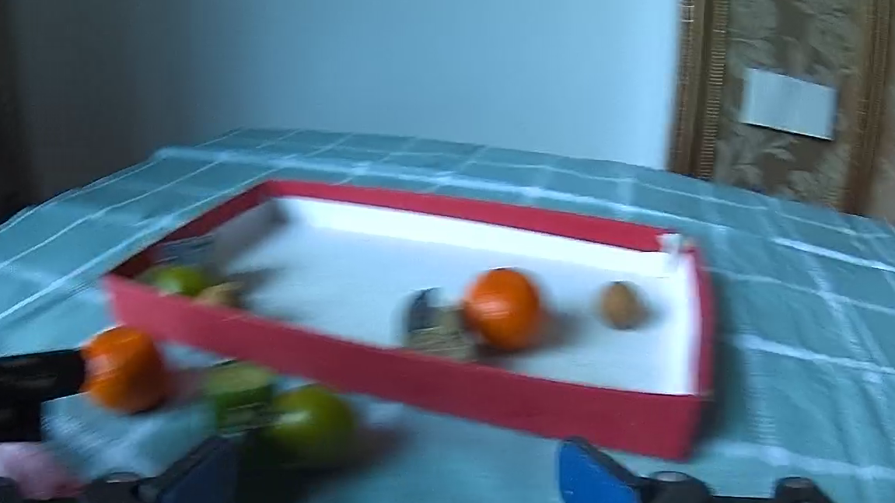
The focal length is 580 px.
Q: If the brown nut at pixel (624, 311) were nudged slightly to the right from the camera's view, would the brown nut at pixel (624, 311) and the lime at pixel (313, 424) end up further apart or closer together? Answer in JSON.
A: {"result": "further apart"}
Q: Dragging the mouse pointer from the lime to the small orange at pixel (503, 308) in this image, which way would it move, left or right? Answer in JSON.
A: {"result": "right"}
